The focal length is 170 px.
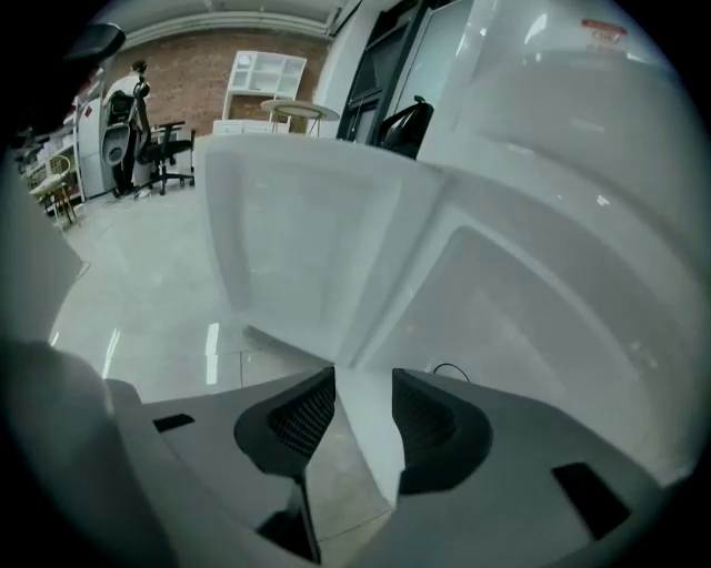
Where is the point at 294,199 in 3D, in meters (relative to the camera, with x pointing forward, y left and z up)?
(0.168, 0.073, 0.097)

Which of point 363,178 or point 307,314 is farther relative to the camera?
point 307,314

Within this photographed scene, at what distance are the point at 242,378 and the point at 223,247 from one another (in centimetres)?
25.6

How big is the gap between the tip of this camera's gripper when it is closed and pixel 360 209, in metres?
0.141

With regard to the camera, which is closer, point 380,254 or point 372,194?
point 372,194

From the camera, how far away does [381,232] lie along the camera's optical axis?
0.547 ft

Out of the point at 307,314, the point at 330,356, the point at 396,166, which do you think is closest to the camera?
the point at 396,166

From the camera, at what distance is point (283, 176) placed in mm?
156

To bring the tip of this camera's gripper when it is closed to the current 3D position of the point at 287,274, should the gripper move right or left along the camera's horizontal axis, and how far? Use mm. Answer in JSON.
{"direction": "left", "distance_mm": 101}

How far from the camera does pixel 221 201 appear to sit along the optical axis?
0.177m

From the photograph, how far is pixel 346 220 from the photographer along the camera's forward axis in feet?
0.554

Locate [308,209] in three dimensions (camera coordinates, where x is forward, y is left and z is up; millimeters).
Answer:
(171, 57, 85)

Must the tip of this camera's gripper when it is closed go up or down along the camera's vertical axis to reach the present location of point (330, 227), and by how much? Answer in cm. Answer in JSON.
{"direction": "up", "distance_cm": 11.8}

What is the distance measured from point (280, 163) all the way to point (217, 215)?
129mm

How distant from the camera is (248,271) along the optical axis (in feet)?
0.848

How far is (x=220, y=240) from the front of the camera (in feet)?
0.693

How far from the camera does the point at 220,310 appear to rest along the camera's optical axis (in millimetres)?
371

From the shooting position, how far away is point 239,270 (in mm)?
254

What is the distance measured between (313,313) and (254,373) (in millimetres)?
200

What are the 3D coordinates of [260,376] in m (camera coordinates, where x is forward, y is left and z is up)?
(0.290, 0.205, -0.187)

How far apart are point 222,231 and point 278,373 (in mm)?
288

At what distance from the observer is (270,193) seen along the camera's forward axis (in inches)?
6.66

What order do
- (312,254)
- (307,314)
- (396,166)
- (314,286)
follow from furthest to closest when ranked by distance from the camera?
(307,314) → (314,286) → (312,254) → (396,166)

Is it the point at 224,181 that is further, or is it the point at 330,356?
the point at 330,356

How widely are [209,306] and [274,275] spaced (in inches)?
12.28

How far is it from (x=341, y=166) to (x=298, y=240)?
0.101 meters

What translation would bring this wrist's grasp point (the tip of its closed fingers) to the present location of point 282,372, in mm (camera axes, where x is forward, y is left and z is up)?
(207, 157, -130)
